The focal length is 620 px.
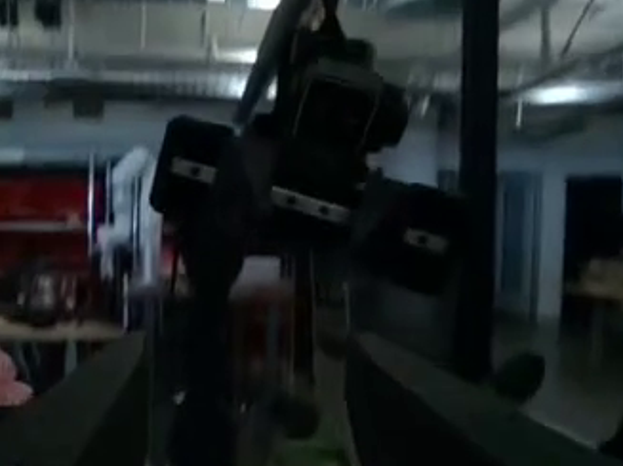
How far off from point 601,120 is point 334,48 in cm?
567.6

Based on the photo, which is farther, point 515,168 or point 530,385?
point 515,168

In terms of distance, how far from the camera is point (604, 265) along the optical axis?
217.61 inches

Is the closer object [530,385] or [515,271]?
[530,385]

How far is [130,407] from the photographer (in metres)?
0.080

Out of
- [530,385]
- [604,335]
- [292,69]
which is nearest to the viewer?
[292,69]

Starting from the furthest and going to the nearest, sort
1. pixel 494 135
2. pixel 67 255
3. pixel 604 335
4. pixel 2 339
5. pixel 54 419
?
pixel 604 335, pixel 67 255, pixel 2 339, pixel 494 135, pixel 54 419

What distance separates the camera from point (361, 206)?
38.3cm

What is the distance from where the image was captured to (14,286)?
3312 millimetres

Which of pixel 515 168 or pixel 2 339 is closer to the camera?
pixel 2 339

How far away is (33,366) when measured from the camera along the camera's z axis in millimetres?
3267

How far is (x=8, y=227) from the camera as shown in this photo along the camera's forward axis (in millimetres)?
3896

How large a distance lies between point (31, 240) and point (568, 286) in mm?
4309

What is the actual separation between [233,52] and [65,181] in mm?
1649

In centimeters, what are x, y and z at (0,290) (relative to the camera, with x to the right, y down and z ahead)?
(-178.6, 32.7, 329.5)

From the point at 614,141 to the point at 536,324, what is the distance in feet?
5.268

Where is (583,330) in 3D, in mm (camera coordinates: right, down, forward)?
(2198, 812, 5526)

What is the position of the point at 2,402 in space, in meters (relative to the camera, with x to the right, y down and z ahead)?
(-0.163, 0.090, 0.301)

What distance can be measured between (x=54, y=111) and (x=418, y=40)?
2.779 metres

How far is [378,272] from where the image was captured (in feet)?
1.261

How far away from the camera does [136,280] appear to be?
2.803 m

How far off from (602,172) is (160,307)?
13.636 ft

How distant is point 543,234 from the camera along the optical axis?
18.359 feet
